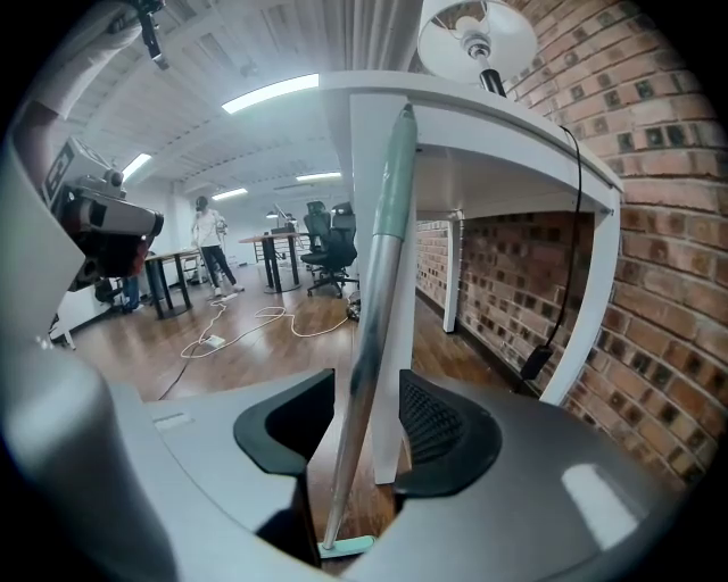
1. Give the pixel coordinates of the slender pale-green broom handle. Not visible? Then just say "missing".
(x=380, y=249)
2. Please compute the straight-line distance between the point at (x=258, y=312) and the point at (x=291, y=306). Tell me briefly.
Somewhere around 1 ft.
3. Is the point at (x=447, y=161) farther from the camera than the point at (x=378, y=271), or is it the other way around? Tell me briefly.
Probably the point at (x=447, y=161).
